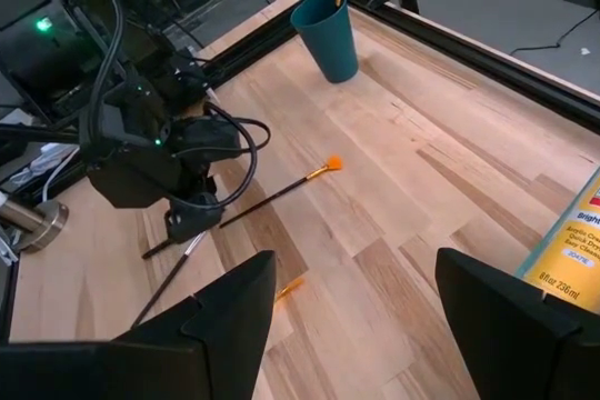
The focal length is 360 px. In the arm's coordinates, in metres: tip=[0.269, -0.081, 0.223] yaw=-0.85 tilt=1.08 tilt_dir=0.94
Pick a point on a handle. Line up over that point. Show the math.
Handle: pixel (150, 303)
Where the gripper would land: (455, 398)
Gap right in the image ≈ -0.333 m
Gap up in the image ≈ 0.119 m
Image right, in the arm's axes = (cos(yaw), sin(yaw)) = (cos(-0.85), sin(-0.85)) = (0.660, -0.751)
Image up, in the arm's axes = (-sin(yaw), cos(yaw)) = (0.751, 0.660)
Move = gap right × image right + gap up × image up = -0.333 × (0.660, -0.751) + 0.119 × (0.751, 0.660) = (-0.130, 0.329) m
New position = tip + move = (0.269, -0.081) + (-0.130, 0.329) = (0.139, 0.248) m
Length of the move = √((-0.130)² + 0.329²) = 0.354 m
Lined up before moving (within 0.02 m)? 0.354 ≥ 0.02, so no
